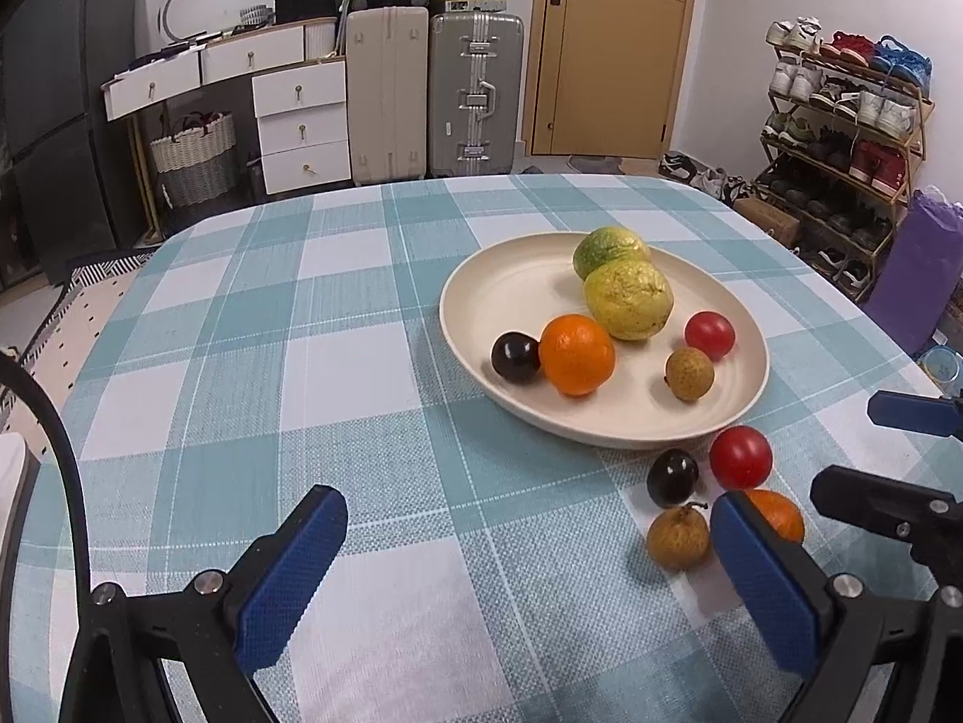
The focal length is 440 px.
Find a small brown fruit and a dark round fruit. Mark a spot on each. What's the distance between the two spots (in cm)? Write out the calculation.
Small brown fruit: at (690, 375), depth ≈ 21.6 cm
Dark round fruit: at (513, 353), depth ≈ 21.8 cm
Gap in the image plane ≈ 9.3 cm
Depth gap = 21.8 - 21.6 = 0.2 cm
Straight-line distance = sqrt(gap in the image plane^2 + depth gap^2) = sqrt(9.3^2 + 0.2^2) = 9.3 cm
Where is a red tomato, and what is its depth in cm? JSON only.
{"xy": [741, 452], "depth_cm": 17.8}
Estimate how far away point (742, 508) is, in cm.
9.6
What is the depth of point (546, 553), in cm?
16.5
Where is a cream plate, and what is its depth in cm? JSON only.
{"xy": [521, 282], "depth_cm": 29.8}
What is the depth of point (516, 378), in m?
0.223
